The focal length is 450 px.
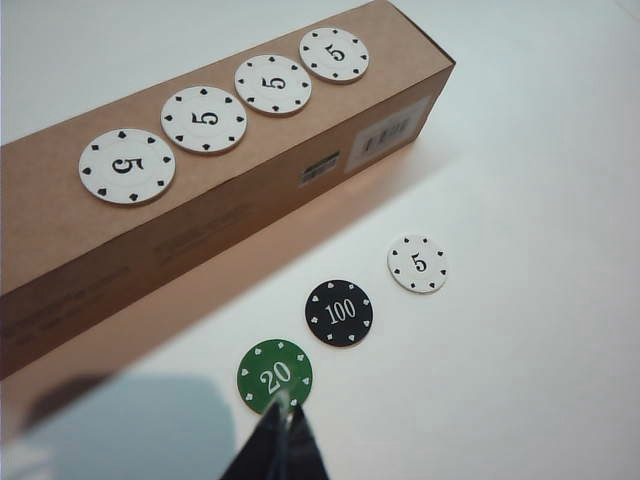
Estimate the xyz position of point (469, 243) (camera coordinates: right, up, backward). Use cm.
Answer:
(9.1, -0.1, -29.3)

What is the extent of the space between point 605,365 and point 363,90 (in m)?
0.216

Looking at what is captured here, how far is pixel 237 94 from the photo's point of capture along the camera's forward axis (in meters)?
0.224

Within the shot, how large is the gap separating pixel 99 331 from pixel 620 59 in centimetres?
46.3

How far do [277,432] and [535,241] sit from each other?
10.34 inches

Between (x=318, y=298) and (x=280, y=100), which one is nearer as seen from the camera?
(x=280, y=100)

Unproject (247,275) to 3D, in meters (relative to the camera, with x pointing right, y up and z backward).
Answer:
(-0.046, -0.019, -0.256)

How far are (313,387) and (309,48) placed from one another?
18.0 centimetres

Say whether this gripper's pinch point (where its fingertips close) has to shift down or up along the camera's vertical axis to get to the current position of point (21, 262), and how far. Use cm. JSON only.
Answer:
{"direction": "up", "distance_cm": 3.0}

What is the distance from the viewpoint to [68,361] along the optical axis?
0.726 feet

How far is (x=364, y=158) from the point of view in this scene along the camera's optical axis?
285 millimetres

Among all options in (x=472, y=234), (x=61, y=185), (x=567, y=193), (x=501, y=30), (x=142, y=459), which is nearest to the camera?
(x=61, y=185)

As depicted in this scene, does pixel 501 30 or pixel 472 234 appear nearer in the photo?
pixel 472 234

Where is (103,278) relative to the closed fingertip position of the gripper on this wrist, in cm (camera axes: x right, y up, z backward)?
(-9.0, 2.2, -10.6)

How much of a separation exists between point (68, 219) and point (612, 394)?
0.299m

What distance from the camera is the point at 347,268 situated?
10.60 inches

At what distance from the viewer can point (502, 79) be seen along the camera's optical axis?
0.364 m

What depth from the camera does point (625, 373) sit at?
274 mm

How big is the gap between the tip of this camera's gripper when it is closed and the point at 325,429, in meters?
0.146

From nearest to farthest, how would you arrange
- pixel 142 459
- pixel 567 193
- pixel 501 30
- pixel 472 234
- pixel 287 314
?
pixel 142 459, pixel 287 314, pixel 472 234, pixel 567 193, pixel 501 30

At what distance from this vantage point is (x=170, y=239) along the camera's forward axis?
0.693 ft

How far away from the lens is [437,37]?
37.2 centimetres

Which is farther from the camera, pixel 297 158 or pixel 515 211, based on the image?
pixel 515 211

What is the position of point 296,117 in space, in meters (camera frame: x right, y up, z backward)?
(-0.016, 0.062, -0.226)

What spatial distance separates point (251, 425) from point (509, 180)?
23.4cm

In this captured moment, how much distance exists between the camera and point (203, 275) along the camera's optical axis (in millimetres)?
251

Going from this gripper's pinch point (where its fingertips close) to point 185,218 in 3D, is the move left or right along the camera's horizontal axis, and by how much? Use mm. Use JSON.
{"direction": "left", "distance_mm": 55}
